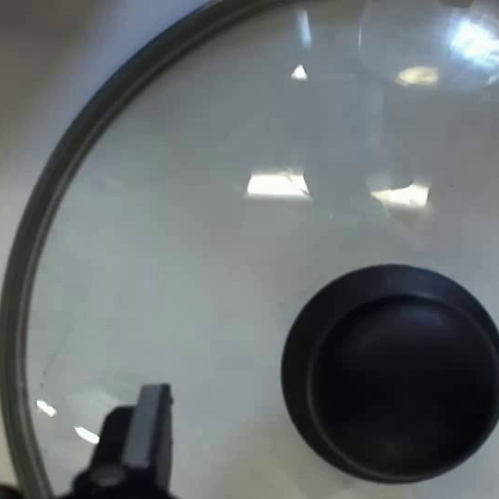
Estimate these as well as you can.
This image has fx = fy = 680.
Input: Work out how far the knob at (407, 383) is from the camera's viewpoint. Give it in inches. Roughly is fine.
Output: 7 inches
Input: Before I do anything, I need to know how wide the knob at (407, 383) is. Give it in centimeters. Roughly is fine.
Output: 6 centimeters
